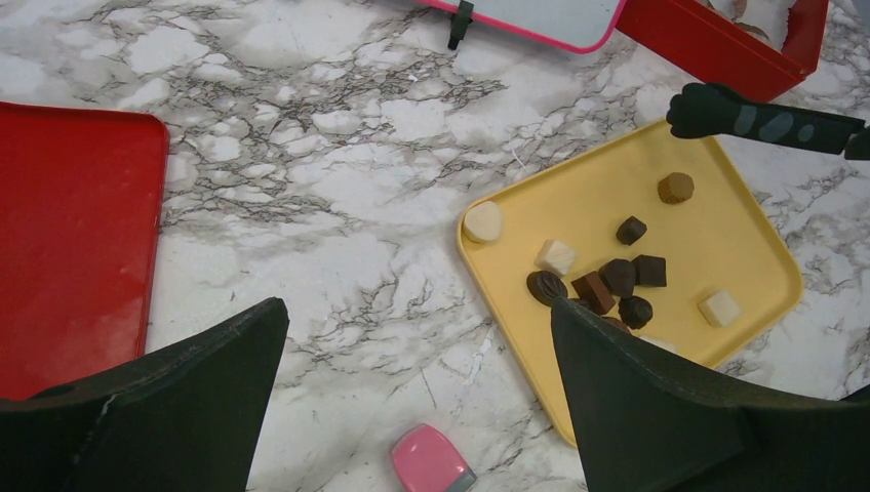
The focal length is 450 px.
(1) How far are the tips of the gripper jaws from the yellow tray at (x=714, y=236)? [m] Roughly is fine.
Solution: 0.40
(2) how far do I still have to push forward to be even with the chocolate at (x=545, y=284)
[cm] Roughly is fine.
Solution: 13
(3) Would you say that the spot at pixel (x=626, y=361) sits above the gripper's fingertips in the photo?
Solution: No
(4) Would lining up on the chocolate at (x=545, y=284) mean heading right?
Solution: Yes
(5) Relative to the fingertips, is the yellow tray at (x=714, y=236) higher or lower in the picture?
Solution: Higher
